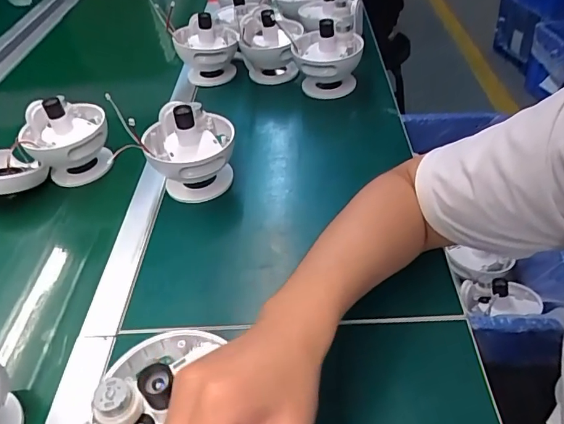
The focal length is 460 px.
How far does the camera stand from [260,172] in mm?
651

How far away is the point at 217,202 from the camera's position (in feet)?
2.00

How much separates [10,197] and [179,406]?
51.5 cm

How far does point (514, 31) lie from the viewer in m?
2.14

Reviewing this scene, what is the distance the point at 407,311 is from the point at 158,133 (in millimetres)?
387

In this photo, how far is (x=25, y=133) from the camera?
2.088 feet

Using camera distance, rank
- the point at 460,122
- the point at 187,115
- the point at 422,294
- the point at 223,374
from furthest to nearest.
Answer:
the point at 460,122 > the point at 187,115 > the point at 422,294 > the point at 223,374

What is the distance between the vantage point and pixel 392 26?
1447mm

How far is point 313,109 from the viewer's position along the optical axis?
77.5 cm

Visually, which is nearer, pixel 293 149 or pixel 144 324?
pixel 144 324

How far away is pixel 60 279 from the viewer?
20.97 inches

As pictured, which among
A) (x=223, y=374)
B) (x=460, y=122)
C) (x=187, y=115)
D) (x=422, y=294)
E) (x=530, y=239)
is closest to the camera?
(x=223, y=374)

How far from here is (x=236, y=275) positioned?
50.6 cm

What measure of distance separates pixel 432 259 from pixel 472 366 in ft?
0.37

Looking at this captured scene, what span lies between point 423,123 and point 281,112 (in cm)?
36.6

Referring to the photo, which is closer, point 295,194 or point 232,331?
point 232,331

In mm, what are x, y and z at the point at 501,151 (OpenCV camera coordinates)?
(175, -49, 368)

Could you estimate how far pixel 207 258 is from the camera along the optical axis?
522mm

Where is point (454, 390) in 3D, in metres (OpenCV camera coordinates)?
(0.151, 0.156, 0.402)

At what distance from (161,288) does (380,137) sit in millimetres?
396

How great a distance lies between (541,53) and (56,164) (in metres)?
1.86

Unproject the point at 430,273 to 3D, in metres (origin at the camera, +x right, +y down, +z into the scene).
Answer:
(0.151, 0.063, 0.468)

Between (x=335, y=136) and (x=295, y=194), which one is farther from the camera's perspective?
(x=335, y=136)
